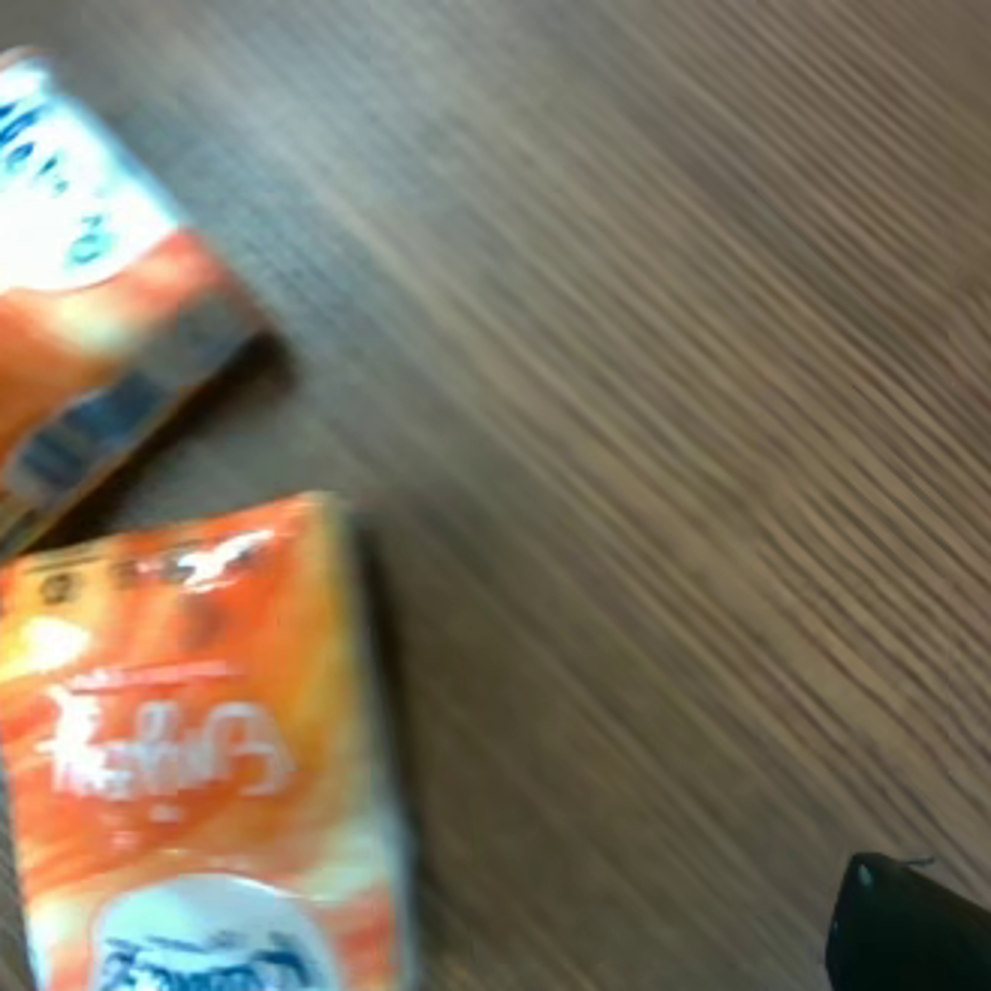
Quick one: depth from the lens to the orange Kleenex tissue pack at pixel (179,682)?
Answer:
Approx. 12.4 cm.
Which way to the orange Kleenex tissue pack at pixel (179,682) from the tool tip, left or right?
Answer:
Left.
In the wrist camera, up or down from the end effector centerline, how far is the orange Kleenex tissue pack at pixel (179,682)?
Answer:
0.3 cm up.
